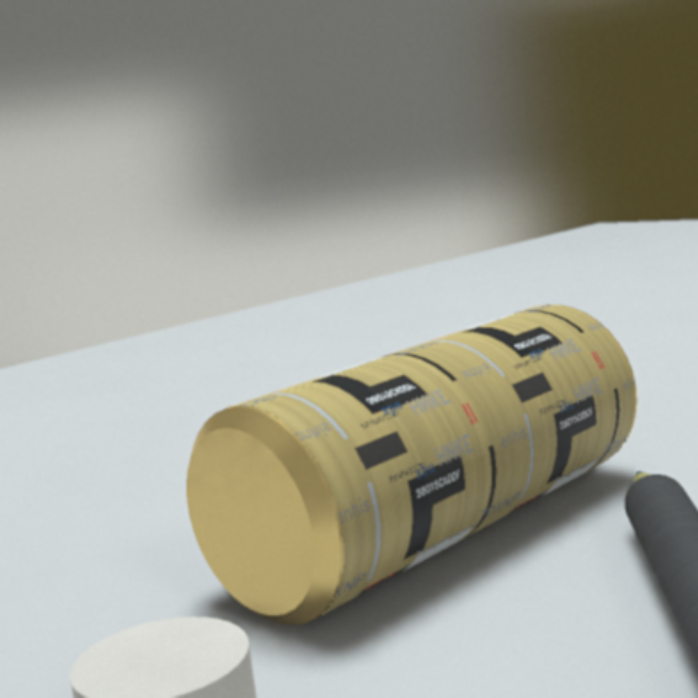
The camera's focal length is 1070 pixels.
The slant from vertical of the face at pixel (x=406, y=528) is 13 degrees.
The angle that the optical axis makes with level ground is 11 degrees.
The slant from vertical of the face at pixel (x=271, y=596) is 0 degrees.
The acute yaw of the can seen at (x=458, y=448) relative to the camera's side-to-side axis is 46 degrees.
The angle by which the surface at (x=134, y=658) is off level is 0 degrees.
